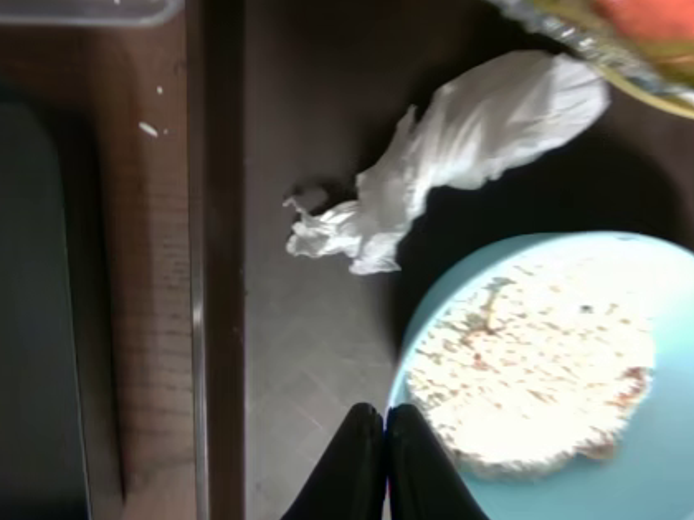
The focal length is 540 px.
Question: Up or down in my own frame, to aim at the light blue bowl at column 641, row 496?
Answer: The gripper should go down.

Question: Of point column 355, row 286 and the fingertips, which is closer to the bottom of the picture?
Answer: The fingertips are nearer the bottom of the picture than point column 355, row 286.

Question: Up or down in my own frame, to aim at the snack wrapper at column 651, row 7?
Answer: The gripper should go up.

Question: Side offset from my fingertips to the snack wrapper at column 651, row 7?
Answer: Just about 0.083 meters right.

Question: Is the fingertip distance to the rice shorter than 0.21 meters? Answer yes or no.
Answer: Yes.

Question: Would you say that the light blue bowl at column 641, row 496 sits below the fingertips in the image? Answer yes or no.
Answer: Yes.

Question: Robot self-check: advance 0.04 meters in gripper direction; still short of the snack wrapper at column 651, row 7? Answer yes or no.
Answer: Yes.

